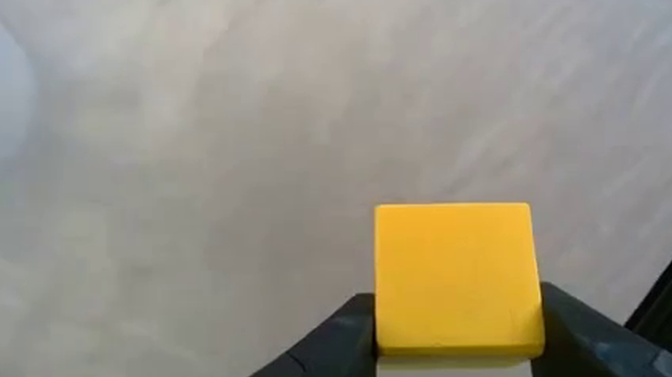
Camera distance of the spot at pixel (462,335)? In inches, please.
3.4 inches
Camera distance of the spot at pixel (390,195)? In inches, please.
6.7 inches
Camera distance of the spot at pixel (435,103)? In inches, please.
6.6 inches
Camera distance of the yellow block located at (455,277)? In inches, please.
3.6 inches
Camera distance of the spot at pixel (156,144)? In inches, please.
6.2 inches
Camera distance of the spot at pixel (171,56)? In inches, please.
6.1 inches
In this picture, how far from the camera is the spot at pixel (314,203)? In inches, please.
6.6 inches
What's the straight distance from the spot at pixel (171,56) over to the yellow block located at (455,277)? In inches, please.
4.2 inches
